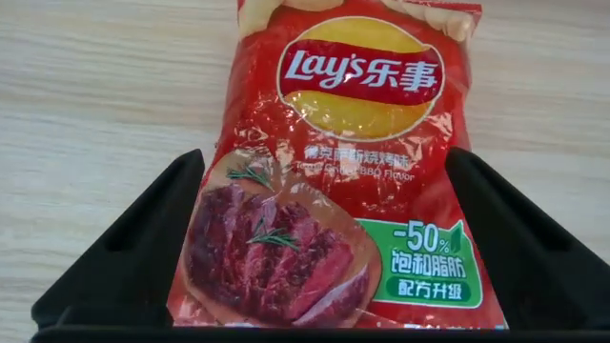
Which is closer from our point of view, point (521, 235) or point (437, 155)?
point (521, 235)

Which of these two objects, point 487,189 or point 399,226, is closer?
point 487,189

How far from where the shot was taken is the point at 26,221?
184mm

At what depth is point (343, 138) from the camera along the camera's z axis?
0.521ft

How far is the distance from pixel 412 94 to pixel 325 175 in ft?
0.222

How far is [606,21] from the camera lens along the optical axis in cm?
28.3

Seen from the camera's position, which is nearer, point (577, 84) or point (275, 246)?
point (275, 246)

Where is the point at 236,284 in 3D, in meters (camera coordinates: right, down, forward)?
(-0.029, 0.049, 0.134)

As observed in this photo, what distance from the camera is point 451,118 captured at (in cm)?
16.7

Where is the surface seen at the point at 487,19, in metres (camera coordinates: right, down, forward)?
(0.160, -0.133, 0.268)

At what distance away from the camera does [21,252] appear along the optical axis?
0.177 meters

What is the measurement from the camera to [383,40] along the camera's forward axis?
0.593ft

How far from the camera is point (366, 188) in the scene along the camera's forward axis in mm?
150

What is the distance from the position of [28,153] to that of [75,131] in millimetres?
31

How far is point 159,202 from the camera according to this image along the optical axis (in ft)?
0.300

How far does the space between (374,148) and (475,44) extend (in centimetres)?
17.3

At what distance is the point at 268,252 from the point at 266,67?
0.325 ft
